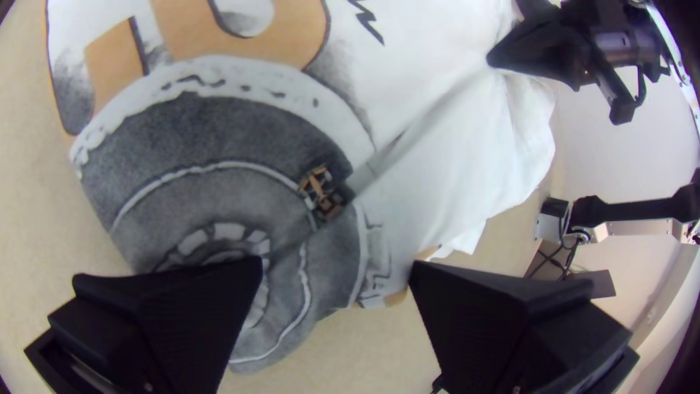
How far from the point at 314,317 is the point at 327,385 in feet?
0.311

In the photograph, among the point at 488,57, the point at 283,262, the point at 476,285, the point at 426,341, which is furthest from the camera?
the point at 426,341

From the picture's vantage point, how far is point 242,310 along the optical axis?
8.4 cm

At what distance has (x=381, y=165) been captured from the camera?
0.370ft

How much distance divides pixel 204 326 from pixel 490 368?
8.3cm

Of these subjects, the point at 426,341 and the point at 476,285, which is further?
the point at 426,341

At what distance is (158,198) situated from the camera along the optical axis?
6.5cm

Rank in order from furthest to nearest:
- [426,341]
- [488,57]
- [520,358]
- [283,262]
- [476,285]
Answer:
[426,341]
[488,57]
[283,262]
[476,285]
[520,358]

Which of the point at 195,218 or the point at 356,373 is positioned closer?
the point at 195,218

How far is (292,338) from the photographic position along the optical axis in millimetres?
124

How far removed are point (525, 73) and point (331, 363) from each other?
27.4cm

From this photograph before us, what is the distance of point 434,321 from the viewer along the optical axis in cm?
8.2

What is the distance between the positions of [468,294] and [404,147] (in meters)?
0.076

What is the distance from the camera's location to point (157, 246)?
68 mm

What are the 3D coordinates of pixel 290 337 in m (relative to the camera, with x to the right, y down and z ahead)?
(-0.023, 0.075, 0.124)

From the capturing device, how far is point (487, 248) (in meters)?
0.231

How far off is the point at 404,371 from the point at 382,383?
0.029 meters

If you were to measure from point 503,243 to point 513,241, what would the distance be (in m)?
0.042

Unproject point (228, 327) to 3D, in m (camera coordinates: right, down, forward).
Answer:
(-0.036, 0.044, 0.074)

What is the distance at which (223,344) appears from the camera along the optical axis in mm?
70

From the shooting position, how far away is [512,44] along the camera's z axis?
0.129 metres

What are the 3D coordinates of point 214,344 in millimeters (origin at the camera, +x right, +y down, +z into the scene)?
(-38, 46, 65)

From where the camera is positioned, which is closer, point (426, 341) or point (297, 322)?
point (297, 322)
